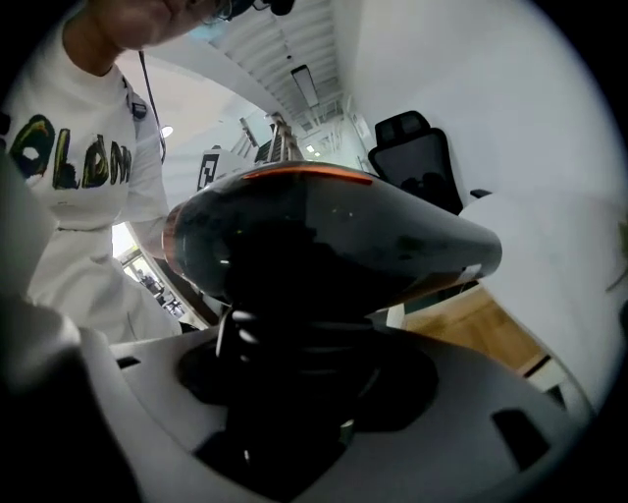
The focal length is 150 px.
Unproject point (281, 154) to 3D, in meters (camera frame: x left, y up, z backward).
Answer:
(0.366, 1.128, -1.568)

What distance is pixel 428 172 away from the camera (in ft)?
2.42

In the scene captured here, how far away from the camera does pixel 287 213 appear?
0.07 metres

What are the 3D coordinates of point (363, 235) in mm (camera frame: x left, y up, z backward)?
(-25, 7, -71)

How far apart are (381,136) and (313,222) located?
3.647 feet

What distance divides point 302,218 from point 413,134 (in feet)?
3.75

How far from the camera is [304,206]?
0.224ft

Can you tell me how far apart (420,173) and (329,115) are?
3.51 meters

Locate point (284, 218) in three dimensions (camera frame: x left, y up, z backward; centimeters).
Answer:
(1.3, 1.5, -6.8)

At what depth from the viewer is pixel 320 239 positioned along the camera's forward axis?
71 millimetres

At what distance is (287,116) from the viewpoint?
2.26 metres

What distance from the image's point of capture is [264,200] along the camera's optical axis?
0.223 feet

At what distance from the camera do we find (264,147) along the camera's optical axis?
11.218ft

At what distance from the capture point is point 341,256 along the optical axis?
7.3cm

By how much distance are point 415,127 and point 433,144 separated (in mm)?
157

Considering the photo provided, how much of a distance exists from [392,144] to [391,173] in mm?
190

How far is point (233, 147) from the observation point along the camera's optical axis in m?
2.75
